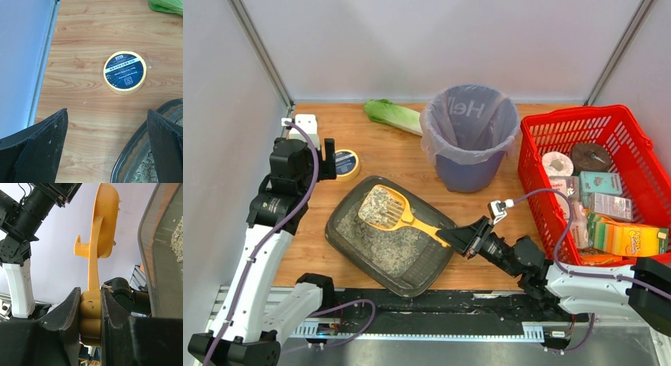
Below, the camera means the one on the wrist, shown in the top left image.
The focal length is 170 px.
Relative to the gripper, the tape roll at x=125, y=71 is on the right.
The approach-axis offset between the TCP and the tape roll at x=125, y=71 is 8.5 in.
